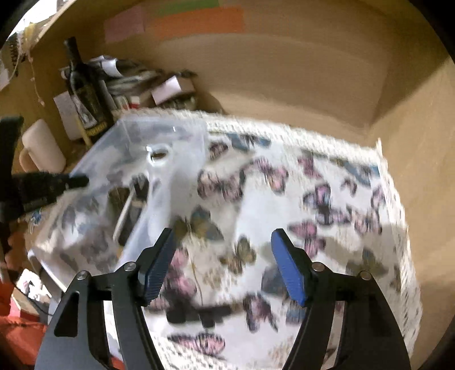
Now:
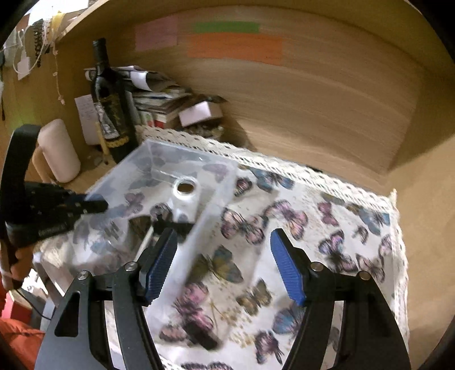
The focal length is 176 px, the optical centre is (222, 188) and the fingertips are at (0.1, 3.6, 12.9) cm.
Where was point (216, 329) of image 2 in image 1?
[200, 294]
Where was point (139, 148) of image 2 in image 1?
[114, 127]
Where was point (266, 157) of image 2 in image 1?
[239, 120]
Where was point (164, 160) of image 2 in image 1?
[140, 137]
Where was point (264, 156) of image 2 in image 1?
[238, 119]
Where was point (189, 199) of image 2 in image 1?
[163, 166]
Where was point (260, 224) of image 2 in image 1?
[238, 183]
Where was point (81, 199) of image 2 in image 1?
[63, 177]
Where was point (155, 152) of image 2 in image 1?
[133, 133]
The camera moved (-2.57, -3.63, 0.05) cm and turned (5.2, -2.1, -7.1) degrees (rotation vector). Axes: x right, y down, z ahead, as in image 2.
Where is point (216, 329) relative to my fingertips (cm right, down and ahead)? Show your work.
In image 1: (200, 294)
Lens distortion: too large to triangulate
Depth: about 15.1 cm
Right of the camera: about -0.7 cm
Down from the camera: about 15.9 cm
Offset = (right, down, depth) - fingertips = (-0.7, 15.9, 15.1) - (0.1, 3.6, 12.9) = (-0.8, 12.3, 2.2) cm
Between the fingers? no
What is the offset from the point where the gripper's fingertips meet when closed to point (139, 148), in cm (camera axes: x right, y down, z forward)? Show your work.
In image 1: (114, 127)
Lens distortion: too large to triangulate
Depth: about 25.8 cm
Right of the camera: about -13.6 cm
Down from the camera: about -6.6 cm
Offset = (right, down, depth) - fingertips = (-13.6, -6.6, 25.8) - (0.1, 3.6, 12.9) = (-13.7, -10.2, 12.9) cm
Between the fingers? no
